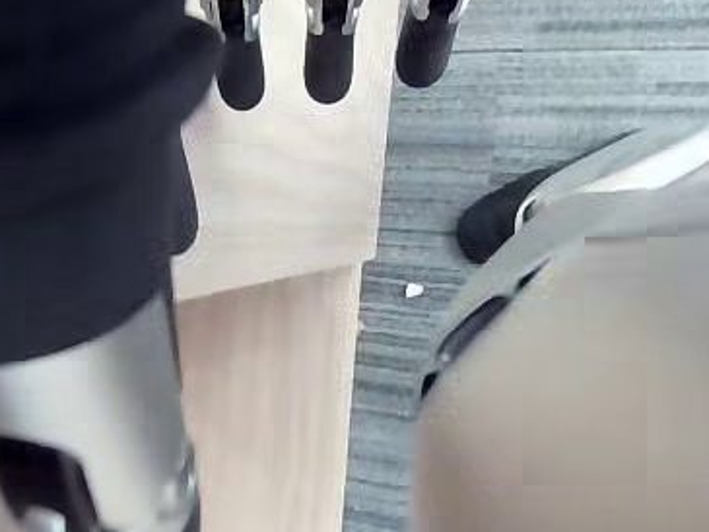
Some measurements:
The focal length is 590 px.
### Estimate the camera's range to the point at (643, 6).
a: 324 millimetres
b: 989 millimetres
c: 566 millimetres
c

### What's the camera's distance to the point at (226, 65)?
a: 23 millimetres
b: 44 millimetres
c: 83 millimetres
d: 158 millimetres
d

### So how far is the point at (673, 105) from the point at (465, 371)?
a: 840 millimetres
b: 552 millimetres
b

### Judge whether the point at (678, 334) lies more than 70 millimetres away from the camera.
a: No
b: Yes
b

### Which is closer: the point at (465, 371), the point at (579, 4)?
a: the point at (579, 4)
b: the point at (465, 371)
b

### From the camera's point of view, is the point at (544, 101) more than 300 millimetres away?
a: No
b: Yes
b

